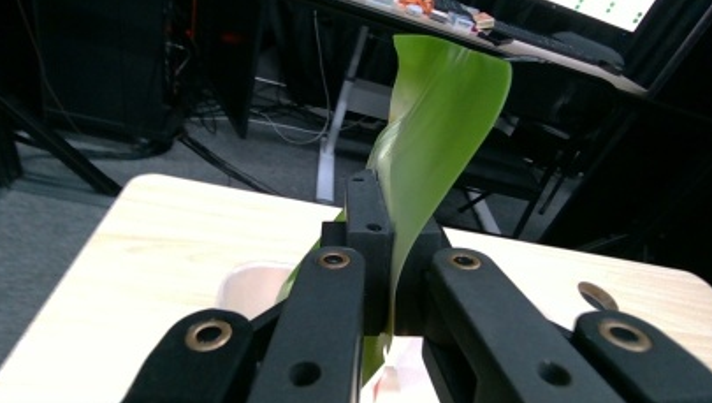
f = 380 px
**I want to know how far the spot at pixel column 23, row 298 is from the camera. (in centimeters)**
87 cm

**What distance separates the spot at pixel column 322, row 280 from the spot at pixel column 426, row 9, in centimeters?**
118 cm

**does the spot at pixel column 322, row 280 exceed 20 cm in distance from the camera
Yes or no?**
no

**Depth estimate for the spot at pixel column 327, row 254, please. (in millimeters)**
78 mm

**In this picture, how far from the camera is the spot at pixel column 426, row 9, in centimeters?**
109 cm

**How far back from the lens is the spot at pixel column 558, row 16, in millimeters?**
1770 mm

